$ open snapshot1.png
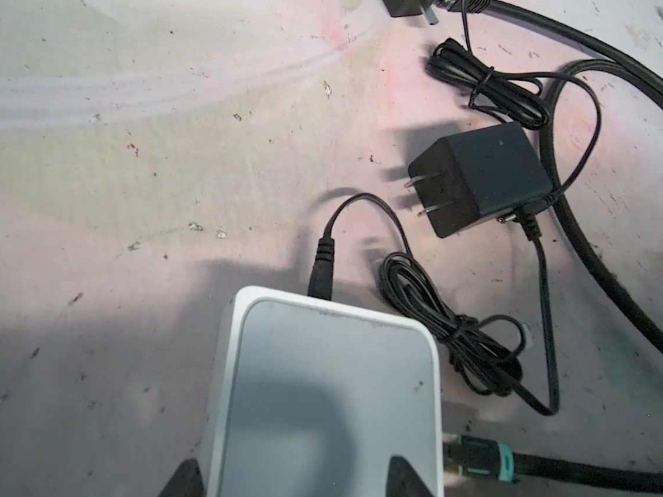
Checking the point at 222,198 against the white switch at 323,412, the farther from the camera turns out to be the point at 222,198.
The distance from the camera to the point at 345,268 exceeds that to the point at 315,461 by 5.4 centimetres.
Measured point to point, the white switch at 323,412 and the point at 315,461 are 1.1 centimetres apart.
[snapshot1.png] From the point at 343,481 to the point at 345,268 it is 7.2 centimetres.
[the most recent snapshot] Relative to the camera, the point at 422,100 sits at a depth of 20.7 centimetres.
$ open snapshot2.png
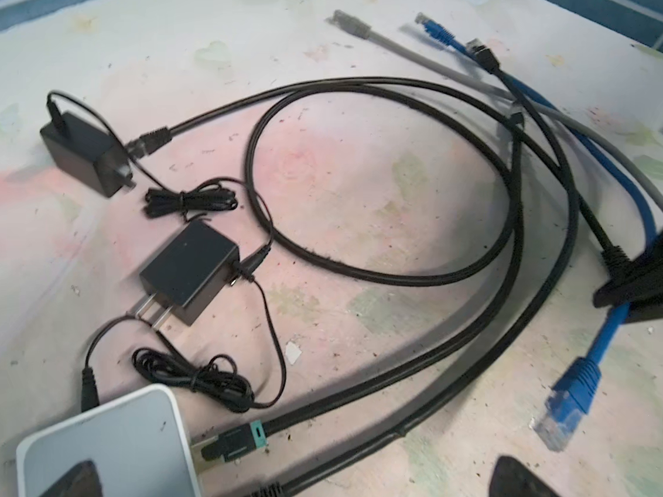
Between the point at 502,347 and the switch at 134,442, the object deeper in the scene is the point at 502,347.
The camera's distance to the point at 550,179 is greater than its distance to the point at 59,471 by 18.5 centimetres.
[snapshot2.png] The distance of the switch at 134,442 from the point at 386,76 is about 33.6 centimetres.
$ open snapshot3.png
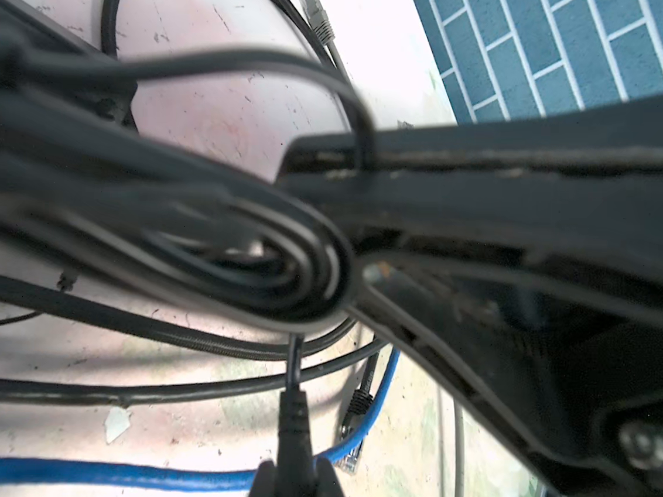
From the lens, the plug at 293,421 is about 9.2 centimetres away.
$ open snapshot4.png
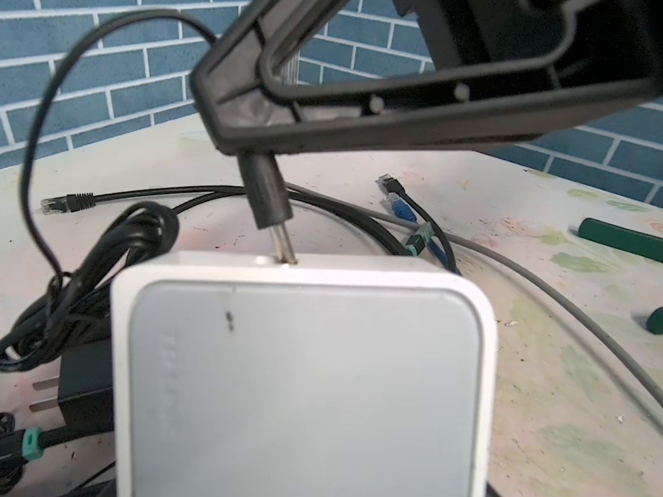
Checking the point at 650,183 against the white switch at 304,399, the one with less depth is the white switch at 304,399.
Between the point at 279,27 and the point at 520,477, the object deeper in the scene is the point at 520,477.
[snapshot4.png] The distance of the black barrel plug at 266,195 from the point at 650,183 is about 65.1 centimetres.
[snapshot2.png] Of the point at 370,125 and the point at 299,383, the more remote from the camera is the point at 370,125.
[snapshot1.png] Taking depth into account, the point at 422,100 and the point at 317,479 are 17.2 centimetres apart.
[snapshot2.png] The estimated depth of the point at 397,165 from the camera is 32.9 centimetres.
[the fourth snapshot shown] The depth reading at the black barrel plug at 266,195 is 8.0 centimetres.
